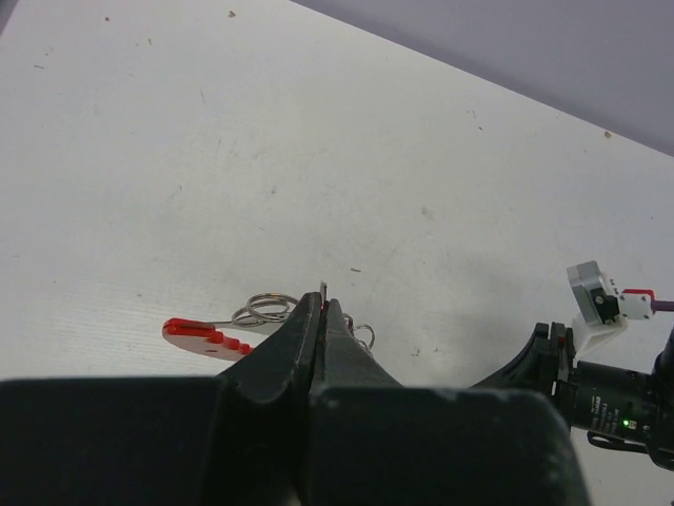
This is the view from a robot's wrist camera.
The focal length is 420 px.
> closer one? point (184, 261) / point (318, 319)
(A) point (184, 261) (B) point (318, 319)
(B) point (318, 319)
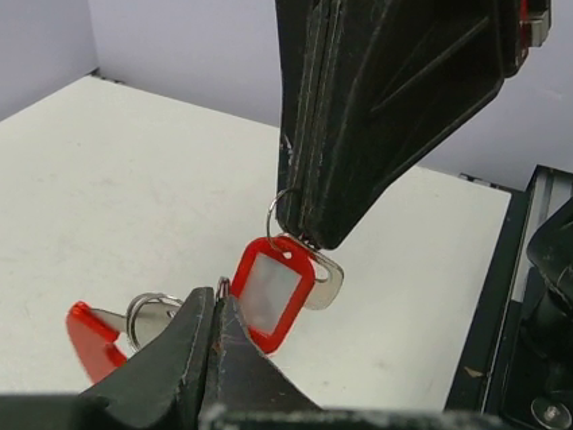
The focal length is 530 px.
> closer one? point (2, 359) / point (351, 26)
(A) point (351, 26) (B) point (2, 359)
(A) point (351, 26)
